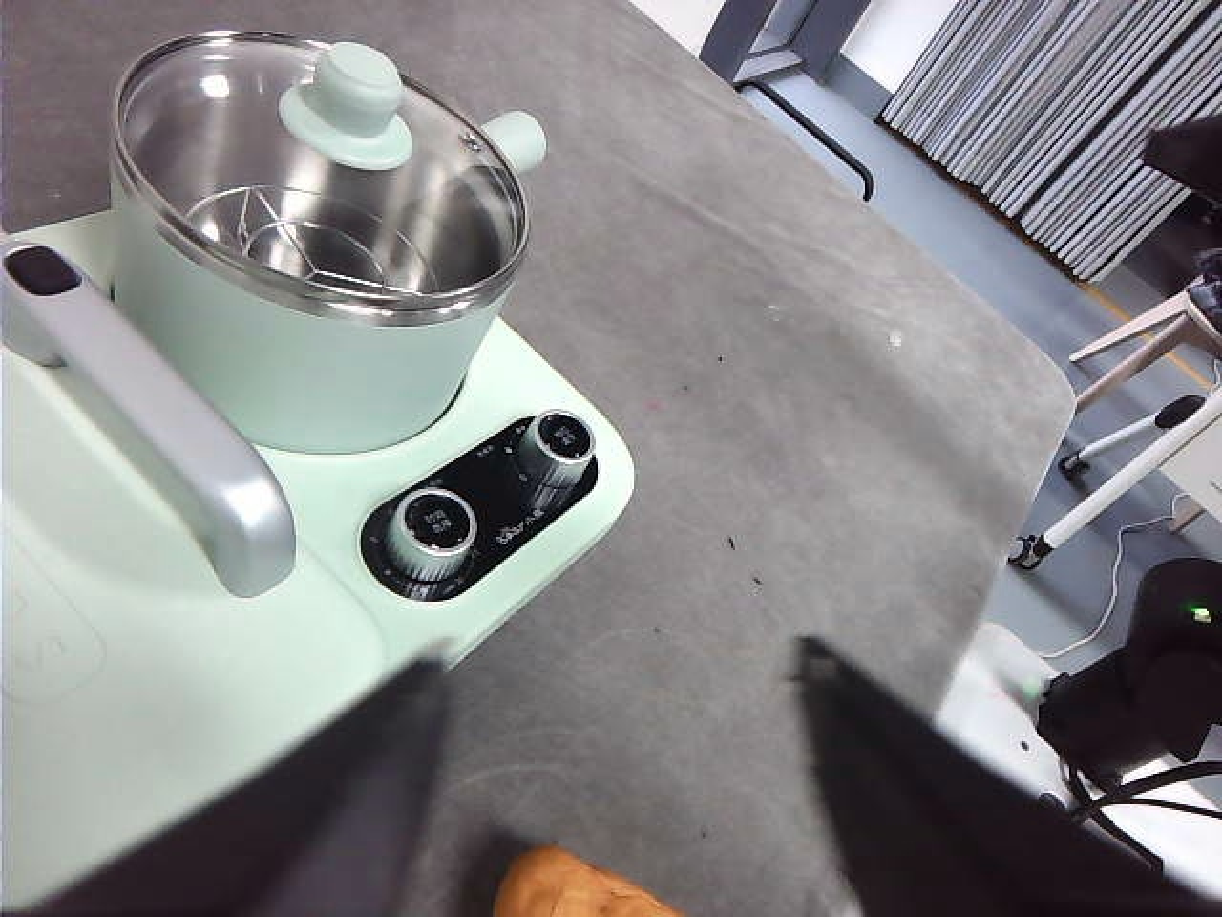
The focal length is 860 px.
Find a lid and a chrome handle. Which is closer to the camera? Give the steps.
Lid: pixel (302, 170), depth ≈ 35.6 cm
Chrome handle: pixel (62, 323), depth ≈ 27.4 cm
Depths: 27.4 < 35.6
Closer to the camera: chrome handle
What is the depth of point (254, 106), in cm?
36.5
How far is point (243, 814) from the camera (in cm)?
8.1
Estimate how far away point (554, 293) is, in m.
0.589
